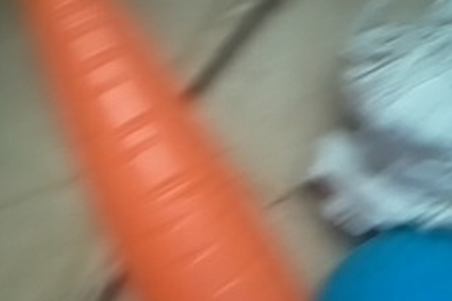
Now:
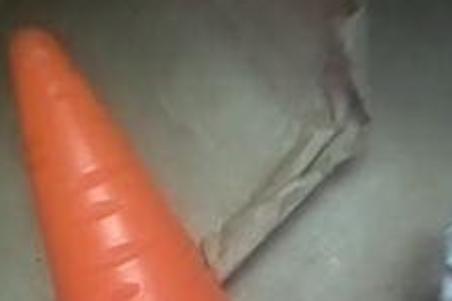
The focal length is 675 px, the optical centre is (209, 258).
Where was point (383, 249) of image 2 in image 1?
[315, 60]
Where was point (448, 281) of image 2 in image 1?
[357, 66]
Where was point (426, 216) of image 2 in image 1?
[348, 30]
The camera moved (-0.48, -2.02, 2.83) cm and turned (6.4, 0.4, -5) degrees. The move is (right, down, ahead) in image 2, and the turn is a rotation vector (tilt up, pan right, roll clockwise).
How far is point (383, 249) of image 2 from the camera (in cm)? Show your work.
In image 1: (315, 60)
Lens distortion: small
Corrected for the turn = (315, 60) rotated by (-6.4, -0.4, 5) degrees = (321, 149)
Parallax in y = 149 - 249 = -100 px
Pixels from centre = 149 - 258 = -109 px
Depth = (focal length * move down - pixels from centre * move ahead) / parallax = (675 * (-2.02) - (-109) * 2.83) / (-100) = (-1363.5 - (-308.47)) / (-100) = -1055.03 / (-100) = 10.6 cm
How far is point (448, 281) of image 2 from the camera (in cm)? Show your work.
In image 1: (357, 66)
Lens distortion: small
Corrected for the turn = (357, 66) rotated by (-6.4, -0.4, 5) degrees = (361, 158)
Parallax in y = 158 - 281 = -123 px
Pixels from centre = 158 - 258 = -100 px
Depth = (focal length * move down - pixels from centre * move ahead) / parallax = (675 * (-2.02) - (-100) * 2.83) / (-123) = (-1363.5 - (-283)) / (-123) = -1080.5 / (-123) = 8.8 cm
